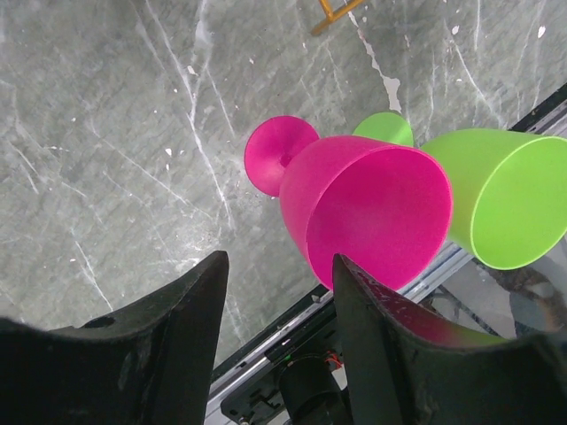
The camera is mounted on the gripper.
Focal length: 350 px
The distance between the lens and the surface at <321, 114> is 31.5cm.
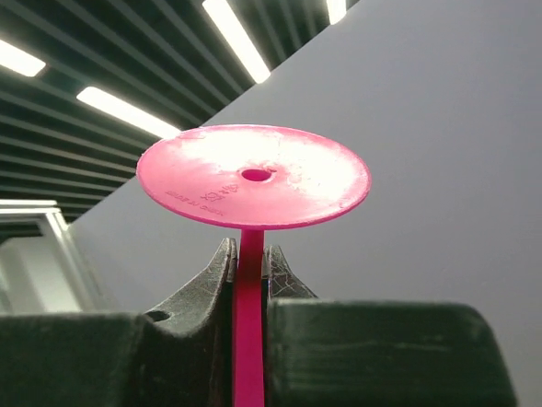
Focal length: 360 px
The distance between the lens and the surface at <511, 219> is 49.9cm.
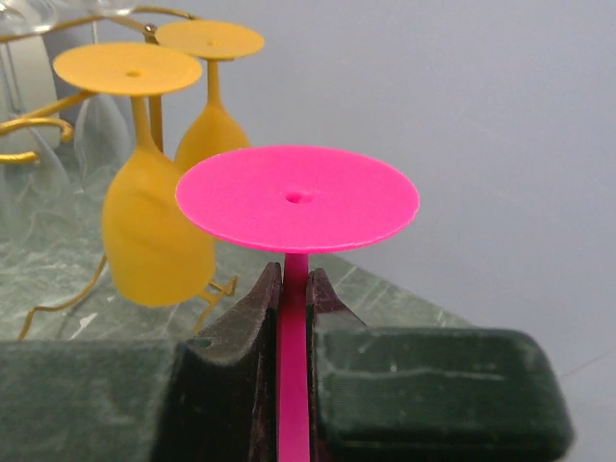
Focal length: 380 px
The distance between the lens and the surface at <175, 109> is 57.3cm.
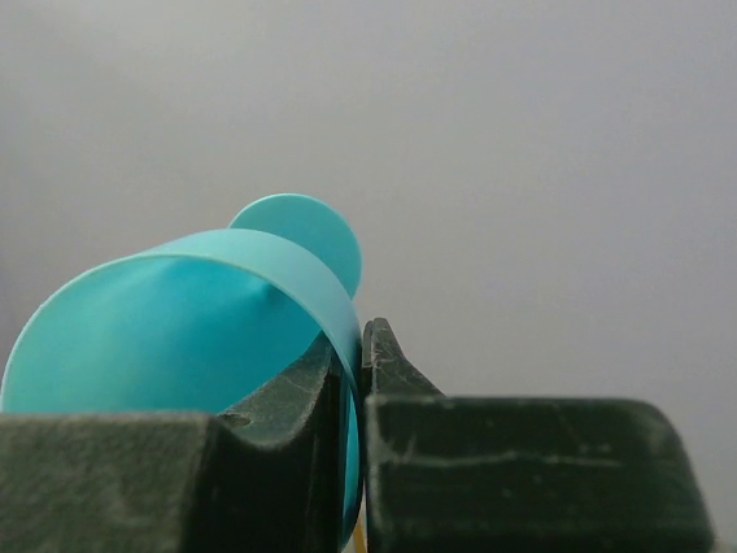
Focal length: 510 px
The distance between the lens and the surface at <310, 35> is 55.7cm.
